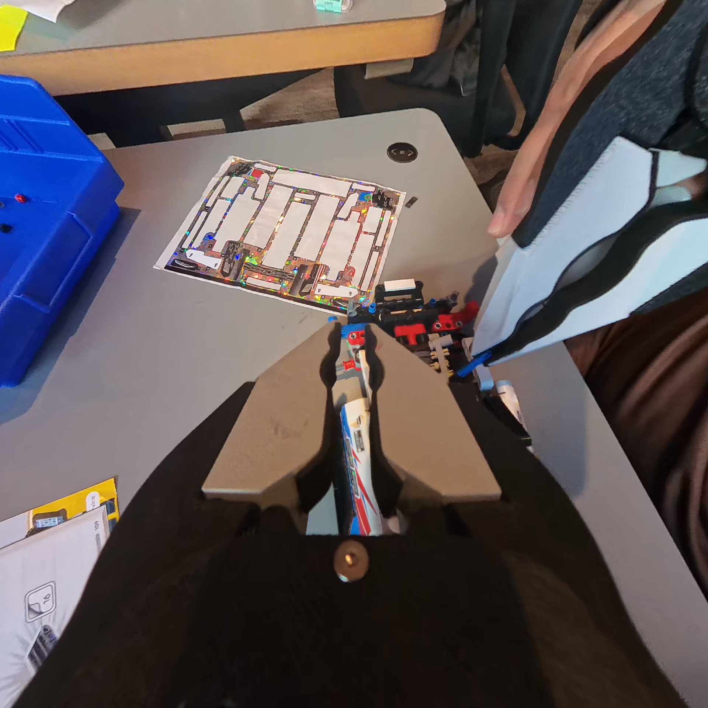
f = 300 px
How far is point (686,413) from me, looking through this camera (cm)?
approximately 22.4 cm
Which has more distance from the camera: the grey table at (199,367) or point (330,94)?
point (330,94)
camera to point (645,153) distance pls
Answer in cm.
approximately 9.5 cm
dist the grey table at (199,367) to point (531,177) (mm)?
approximately 243 mm
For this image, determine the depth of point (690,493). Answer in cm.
approximately 20.7 cm
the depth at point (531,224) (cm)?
approximately 11.3 cm
